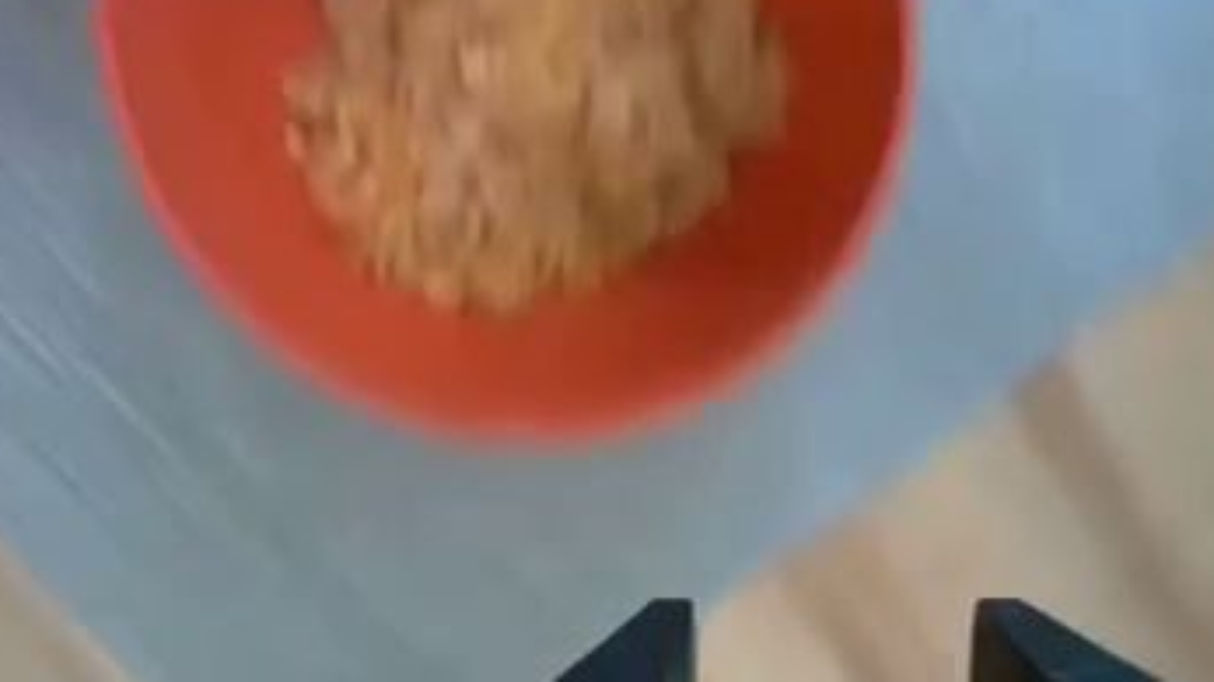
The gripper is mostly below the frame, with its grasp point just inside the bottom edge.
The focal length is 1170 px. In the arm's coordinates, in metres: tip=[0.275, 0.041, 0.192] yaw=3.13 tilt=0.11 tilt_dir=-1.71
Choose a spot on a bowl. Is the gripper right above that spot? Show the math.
Bowl: at (498, 103)
Where the gripper would land: (788, 355)
Offset right in the picture ≈ -0.065 m
Offset up in the picture ≈ 0.060 m
Picture right, in the arm's axes = (cos(yaw), sin(yaw)) = (cos(3.13), sin(3.13)) = (-1.000, 0.012)
Picture up, in the arm's axes = (-sin(yaw), cos(yaw)) = (-0.012, -1.000)
Move = offset right * picture right + offset up * picture up = -0.065 * (-1.000, 0.012) + 0.060 * (-0.012, -1.000) = (0.064, -0.061) m
New position = tip + move = (0.275, 0.041) + (0.064, -0.061) = (0.339, -0.020) m
Length of the move = sqrt(0.064^2 + (-0.061)^2) = 0.088 m
Lined up (within 0.02 m)? 0.088 >= 0.02, so no
